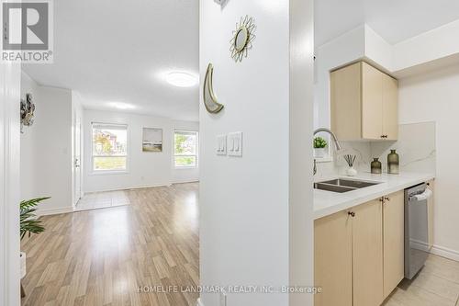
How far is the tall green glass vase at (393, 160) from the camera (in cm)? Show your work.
Opposite edges: (393, 149), (393, 174)
True span ~ 30.5 cm
Span in pixels = 174 - 149 = 25 px
Focal length ~ 190 px
Depth = focal length * true span / span in pixels = 190 * 30.5 / 25 = 231.8 cm
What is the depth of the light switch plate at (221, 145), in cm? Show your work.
Opposite edges: (221, 135), (221, 155)
True span ~ 11.8 cm
Span in pixels = 155 - 135 = 20 px
Depth = focal length * true span / span in pixels = 190 * 11.8 / 20 = 112.1 cm
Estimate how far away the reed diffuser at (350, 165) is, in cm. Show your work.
Opposite edges: (349, 154), (350, 176)
True span ~ 26.4 cm
Span in pixels = sqrt((350 - 349)**2 + (176 - 154)**2) = 22 px
Depth = focal length * true span / span in pixels = 190 * 26.4 / 22 = 228.0 cm
